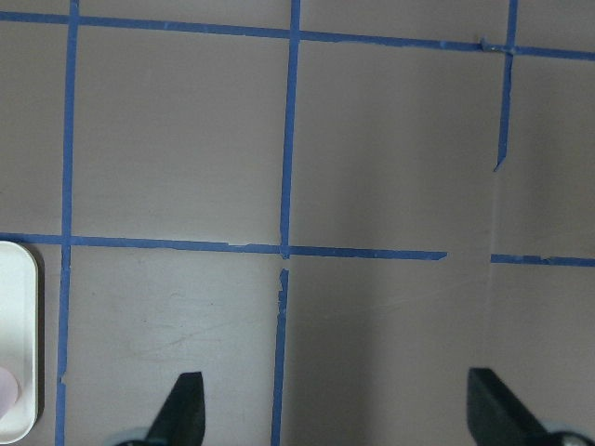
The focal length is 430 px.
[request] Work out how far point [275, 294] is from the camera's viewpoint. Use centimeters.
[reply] About 49.1 centimeters.
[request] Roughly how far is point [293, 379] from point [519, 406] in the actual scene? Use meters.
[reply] 0.404 meters or so.
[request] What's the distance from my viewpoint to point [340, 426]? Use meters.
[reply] Depth: 0.500 meters.
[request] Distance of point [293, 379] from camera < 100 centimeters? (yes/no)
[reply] yes
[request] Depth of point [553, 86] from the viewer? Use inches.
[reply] 19.5 inches from the camera.
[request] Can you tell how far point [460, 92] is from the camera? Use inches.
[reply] Somewhere near 19.4 inches.
